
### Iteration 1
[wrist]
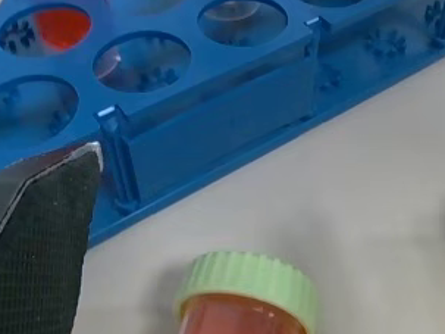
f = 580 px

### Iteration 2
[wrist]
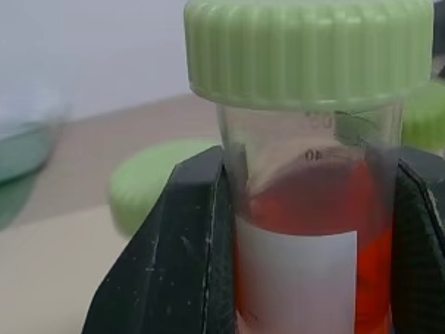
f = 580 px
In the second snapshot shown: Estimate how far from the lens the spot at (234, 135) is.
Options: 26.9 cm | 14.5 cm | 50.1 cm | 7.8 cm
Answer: 7.8 cm
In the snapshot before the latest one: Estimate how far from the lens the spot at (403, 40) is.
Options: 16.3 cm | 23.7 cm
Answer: 23.7 cm
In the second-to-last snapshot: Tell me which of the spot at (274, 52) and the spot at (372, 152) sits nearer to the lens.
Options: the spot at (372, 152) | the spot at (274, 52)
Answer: the spot at (274, 52)
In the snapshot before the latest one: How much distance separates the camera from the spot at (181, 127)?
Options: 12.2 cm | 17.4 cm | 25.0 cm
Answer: 17.4 cm
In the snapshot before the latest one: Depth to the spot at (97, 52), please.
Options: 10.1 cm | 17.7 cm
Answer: 17.7 cm
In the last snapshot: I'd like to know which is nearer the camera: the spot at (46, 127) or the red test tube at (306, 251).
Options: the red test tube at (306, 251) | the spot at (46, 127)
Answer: the red test tube at (306, 251)
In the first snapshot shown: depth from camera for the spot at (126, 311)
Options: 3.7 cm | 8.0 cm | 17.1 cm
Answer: 17.1 cm
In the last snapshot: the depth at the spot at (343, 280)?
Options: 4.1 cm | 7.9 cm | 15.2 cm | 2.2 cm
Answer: 7.9 cm
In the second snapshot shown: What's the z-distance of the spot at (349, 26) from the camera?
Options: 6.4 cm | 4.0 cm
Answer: 6.4 cm
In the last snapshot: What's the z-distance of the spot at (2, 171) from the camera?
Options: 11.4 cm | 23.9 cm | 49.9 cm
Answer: 49.9 cm
